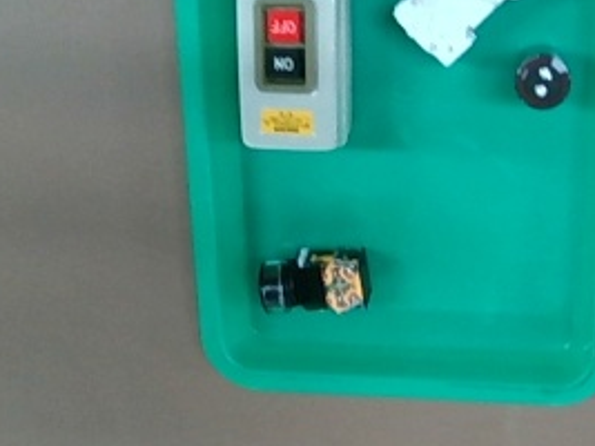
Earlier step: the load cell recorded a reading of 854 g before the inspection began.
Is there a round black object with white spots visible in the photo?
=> Yes, there is.
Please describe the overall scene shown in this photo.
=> A green tray with rounded corners rests on a plain greyish-brown surface. It holds a grey switch box with red and black buttons, a black cylindrical component with an orange patterned part, a round black piece with light spots, and a white piece that is partly out of view.
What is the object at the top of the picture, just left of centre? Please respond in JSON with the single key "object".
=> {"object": "grey switch box with push buttons"}
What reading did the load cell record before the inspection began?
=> The load cell recorded a reading of 854 g.
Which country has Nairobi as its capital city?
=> Nairobi is the capital city of Kenya.
Estimate the distance from the camera to the point at (486, 230).
=> That's 0.535 m.
